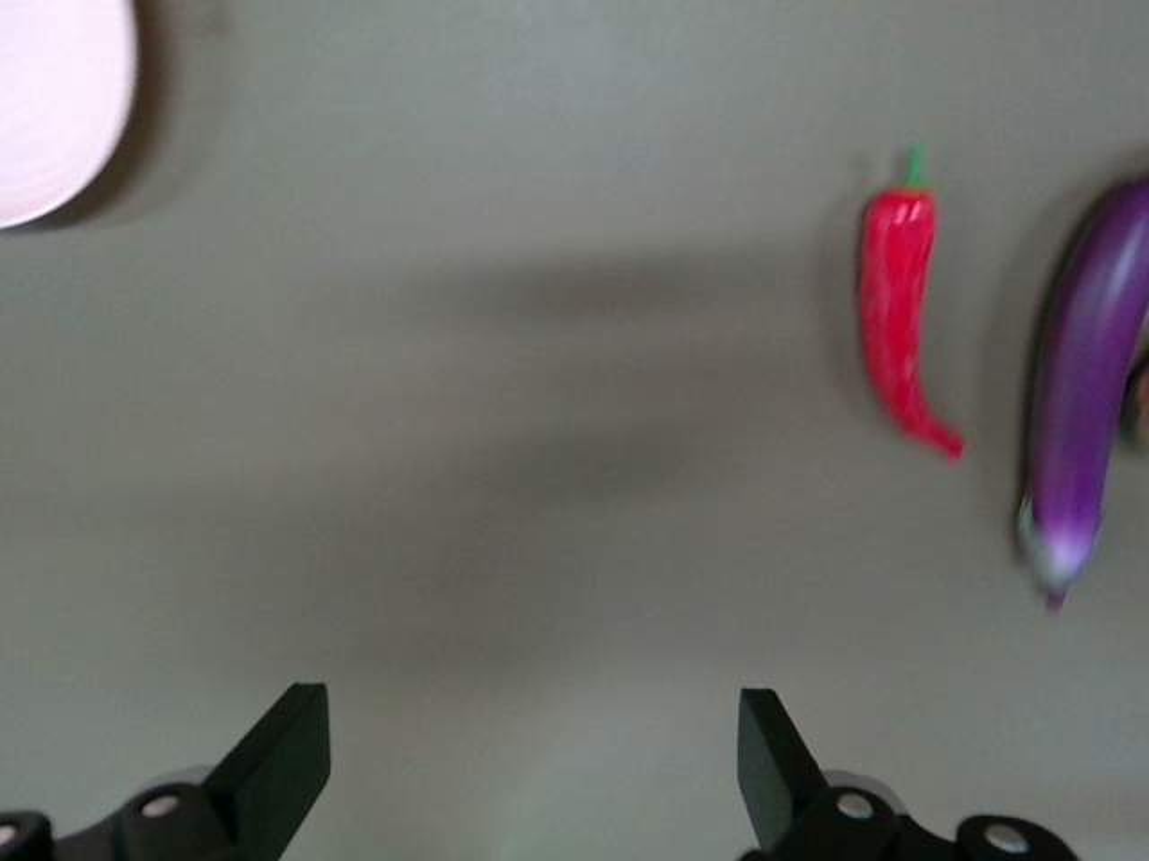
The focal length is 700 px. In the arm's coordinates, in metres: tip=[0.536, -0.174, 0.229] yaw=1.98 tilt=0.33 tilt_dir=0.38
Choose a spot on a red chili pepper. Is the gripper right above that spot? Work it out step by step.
Red chili pepper: at (900, 216)
Where the gripper would land: (563, 373)
Error right in the image ~ 0.165 m
Error up in the image ~ 0.083 m
Image right, in the arm's axes = (cos(yaw), sin(yaw)) = (cos(1.98), sin(1.98)) = (-0.398, 0.917)
Image up, in the arm's axes = (-sin(yaw), cos(yaw)) = (-0.917, -0.398)
Move = error right * image right + error up * image up = 0.165 * (-0.398, 0.917) + 0.083 * (-0.917, -0.398) = (-0.142, 0.118) m
New position = tip + move = (0.536, -0.174) + (-0.142, 0.118) = (0.394, -0.056) m
Length of the move = sqrt((-0.142)**2 + 0.118**2) = 0.185 m
Lined up (within 0.02 m)? 0.185 >= 0.02, so no
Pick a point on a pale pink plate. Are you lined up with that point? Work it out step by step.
Pale pink plate: at (65, 49)
Where the gripper would land: (563, 373)
Error right in the image ~ -0.221 m
Error up in the image ~ 0.161 m
Image right, in the arm's axes = (cos(yaw), sin(yaw)) = (cos(1.98), sin(1.98)) = (-0.398, 0.917)
Image up, in the arm's axes = (-sin(yaw), cos(yaw)) = (-0.917, -0.398)
Move = error right * image right + error up * image up = -0.221 * (-0.398, 0.917) + 0.161 * (-0.917, -0.398) = (-0.060, -0.267) m
New position = tip + move = (0.536, -0.174) + (-0.060, -0.267) = (0.476, -0.441) m
Length of the move = sqrt((-0.060)**2 + (-0.267)**2) = 0.274 m
Lined up (within 0.02 m)? 0.274 >= 0.02, so no
